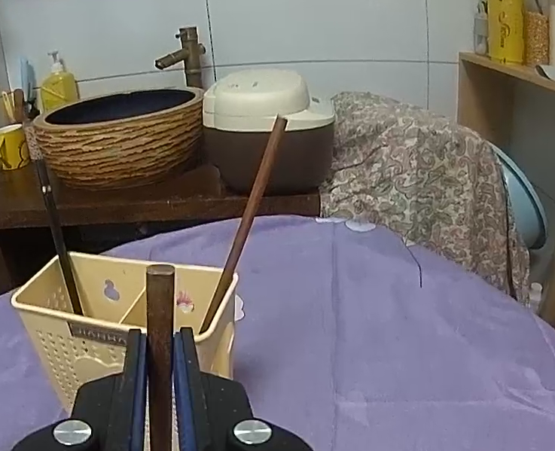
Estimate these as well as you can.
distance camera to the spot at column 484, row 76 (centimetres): 118
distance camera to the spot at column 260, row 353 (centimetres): 45
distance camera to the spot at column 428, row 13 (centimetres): 112
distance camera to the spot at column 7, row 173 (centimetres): 100
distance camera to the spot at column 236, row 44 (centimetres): 113
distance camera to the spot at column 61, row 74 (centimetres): 106
